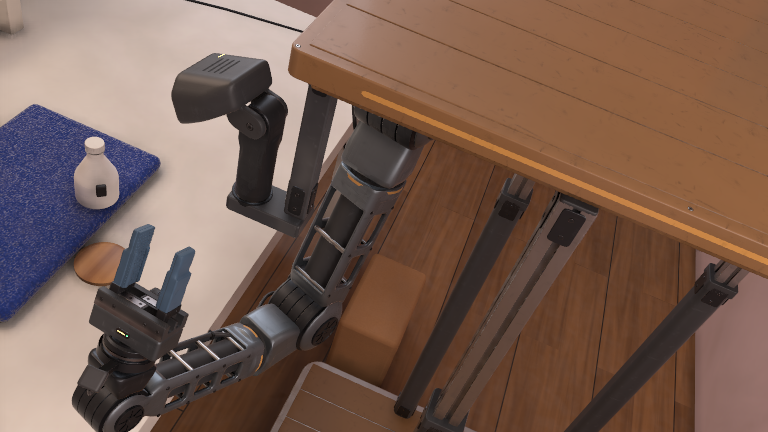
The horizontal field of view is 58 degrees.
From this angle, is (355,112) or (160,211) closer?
(355,112)

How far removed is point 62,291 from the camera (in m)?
1.241

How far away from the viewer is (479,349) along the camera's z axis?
820 millimetres

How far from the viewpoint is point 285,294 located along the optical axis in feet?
3.630

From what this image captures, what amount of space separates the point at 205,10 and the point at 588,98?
1545 mm

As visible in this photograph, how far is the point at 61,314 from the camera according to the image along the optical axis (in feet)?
3.969

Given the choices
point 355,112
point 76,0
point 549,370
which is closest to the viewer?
point 355,112

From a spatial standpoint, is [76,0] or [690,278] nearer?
[76,0]

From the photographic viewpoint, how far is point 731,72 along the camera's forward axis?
0.797 metres

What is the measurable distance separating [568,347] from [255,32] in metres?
1.454

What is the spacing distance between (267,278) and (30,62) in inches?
38.05

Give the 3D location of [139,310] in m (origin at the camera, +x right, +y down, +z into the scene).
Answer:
(-0.278, 0.107, 0.789)

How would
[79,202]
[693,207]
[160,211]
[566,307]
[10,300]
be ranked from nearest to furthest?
[693,207] < [10,300] < [79,202] < [160,211] < [566,307]

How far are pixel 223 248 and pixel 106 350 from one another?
597 millimetres

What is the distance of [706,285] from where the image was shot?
4.193 ft

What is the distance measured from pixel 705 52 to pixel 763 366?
154.7 cm

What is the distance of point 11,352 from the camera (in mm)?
1141

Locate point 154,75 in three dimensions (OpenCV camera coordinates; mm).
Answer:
(-569, -348, 1719)

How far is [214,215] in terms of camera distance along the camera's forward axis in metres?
1.451

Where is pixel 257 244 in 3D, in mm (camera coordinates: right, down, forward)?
(-260, 59, 1425)

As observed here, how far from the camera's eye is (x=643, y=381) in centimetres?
149.0

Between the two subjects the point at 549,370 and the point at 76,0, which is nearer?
the point at 76,0

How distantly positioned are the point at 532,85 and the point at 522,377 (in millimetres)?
1733
